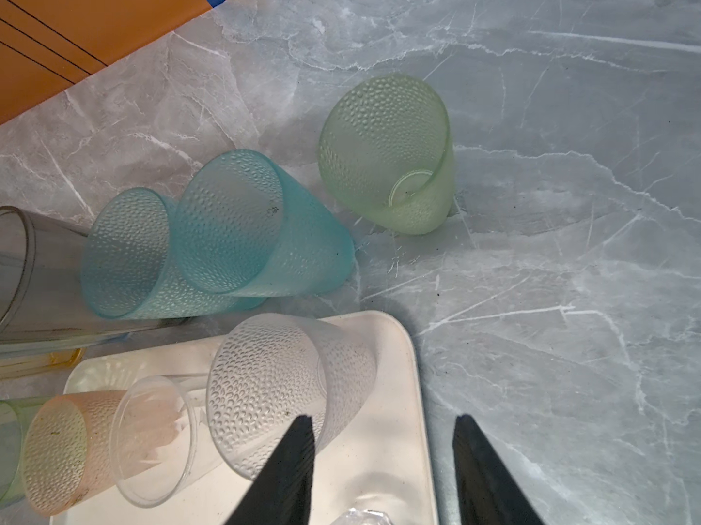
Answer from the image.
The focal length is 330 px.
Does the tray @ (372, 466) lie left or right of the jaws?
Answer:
left
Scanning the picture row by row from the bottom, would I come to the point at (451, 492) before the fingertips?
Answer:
yes
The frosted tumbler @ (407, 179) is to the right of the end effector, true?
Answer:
yes
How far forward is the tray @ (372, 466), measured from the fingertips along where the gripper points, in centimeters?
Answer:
8.4
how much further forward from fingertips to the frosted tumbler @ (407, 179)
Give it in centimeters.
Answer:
20.8
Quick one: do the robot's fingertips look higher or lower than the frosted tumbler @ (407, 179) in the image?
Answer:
lower
